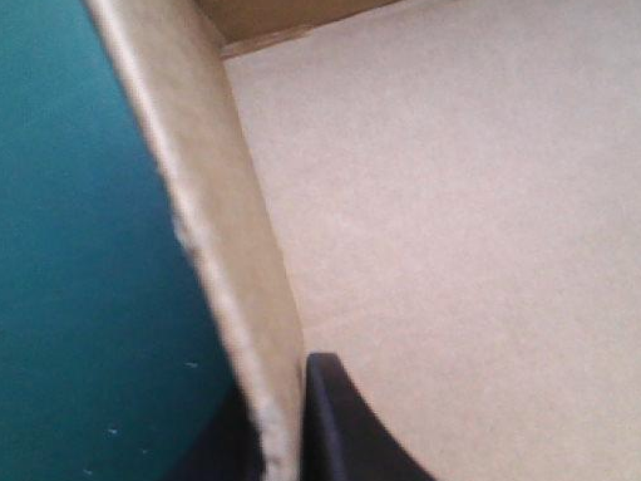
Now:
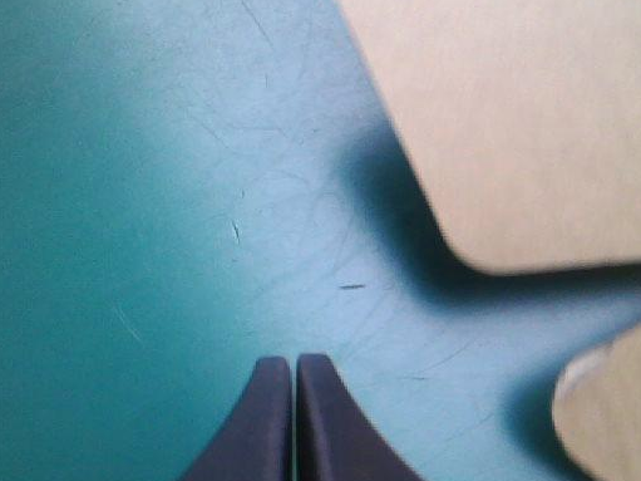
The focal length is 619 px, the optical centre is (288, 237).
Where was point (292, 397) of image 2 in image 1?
on the gripper
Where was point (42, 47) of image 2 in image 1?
out of view
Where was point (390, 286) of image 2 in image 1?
out of view
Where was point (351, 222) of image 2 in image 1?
out of view
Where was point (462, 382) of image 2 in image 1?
out of view
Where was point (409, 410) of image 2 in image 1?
out of view
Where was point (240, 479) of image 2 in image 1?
on the gripper
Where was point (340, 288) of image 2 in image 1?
out of view
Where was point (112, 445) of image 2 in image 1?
out of view
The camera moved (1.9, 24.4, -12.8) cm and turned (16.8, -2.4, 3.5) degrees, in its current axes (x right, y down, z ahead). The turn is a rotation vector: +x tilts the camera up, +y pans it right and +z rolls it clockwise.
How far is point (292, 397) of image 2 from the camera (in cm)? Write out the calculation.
In image 1: it moves with the camera, so can't triangulate
Estimated depth ≈ 10.1 cm
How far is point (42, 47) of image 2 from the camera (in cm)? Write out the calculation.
In image 1: out of view, so can't triangulate
Estimated depth ≈ 26.9 cm
